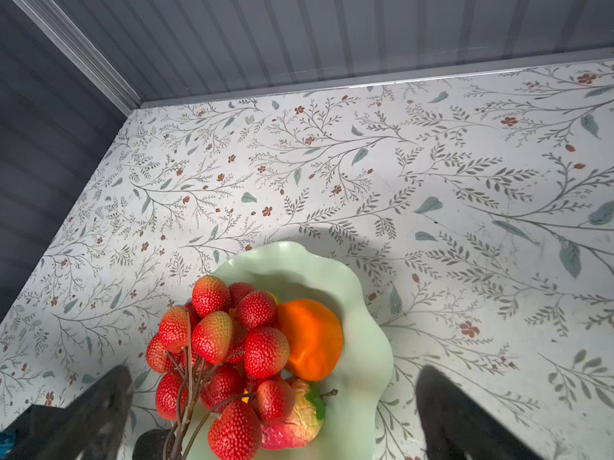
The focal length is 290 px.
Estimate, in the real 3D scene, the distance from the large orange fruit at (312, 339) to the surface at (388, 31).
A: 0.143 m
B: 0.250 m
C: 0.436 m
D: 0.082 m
C
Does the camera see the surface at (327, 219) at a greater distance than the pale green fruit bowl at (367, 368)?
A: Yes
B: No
A
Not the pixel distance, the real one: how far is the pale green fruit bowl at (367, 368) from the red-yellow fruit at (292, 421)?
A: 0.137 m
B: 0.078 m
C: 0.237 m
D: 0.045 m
B
